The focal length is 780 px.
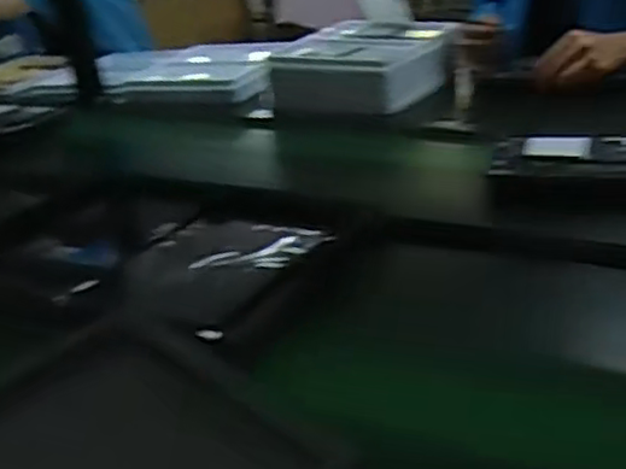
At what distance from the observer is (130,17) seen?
1.777 metres

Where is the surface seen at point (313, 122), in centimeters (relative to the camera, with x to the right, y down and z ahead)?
(0.0, -19.2, 134.8)

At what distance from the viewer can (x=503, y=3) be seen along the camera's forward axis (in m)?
1.395

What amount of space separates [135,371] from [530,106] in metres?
1.019

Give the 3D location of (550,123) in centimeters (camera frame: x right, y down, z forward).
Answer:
(42.8, -20.0, 141.1)

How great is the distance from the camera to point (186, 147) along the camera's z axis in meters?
1.487

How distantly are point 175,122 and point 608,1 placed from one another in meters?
0.786

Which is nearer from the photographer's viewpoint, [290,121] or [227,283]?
[227,283]

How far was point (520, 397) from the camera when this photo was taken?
2.049 ft

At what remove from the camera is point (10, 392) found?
0.610 metres

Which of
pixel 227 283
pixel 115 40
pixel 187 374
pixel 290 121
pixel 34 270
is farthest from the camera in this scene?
pixel 115 40

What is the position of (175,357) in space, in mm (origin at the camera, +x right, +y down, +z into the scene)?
(-112, 100, 637)

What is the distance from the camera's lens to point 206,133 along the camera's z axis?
4.854 ft

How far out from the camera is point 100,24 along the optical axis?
1.735 m

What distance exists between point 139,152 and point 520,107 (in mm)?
717

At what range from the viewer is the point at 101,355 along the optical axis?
639 mm

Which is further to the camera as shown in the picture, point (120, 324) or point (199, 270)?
point (199, 270)

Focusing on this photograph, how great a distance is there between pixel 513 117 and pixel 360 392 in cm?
95.6

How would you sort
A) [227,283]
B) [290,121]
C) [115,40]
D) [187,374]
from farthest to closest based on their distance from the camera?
[115,40], [290,121], [227,283], [187,374]

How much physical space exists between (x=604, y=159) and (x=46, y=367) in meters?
0.673

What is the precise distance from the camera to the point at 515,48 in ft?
4.552

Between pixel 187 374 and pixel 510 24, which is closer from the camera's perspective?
pixel 187 374

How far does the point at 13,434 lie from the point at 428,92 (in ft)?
3.136
